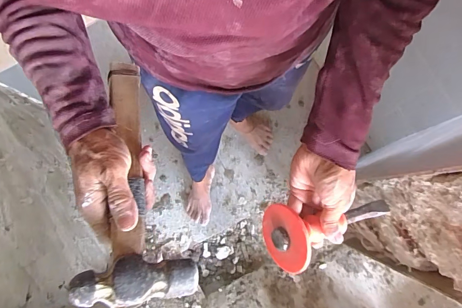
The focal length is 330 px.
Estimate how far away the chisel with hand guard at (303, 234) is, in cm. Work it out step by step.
Endpoints: (263, 215), (389, 212)
Actual size ~ 16.1 cm
Size in pixels = sqrt((389 - 263)**2 + (215 - 212)**2) = 126 px
Distance from the camera = focal length * actual size / size in pixels = 330 * 16.1 / 126 = 42.2 cm
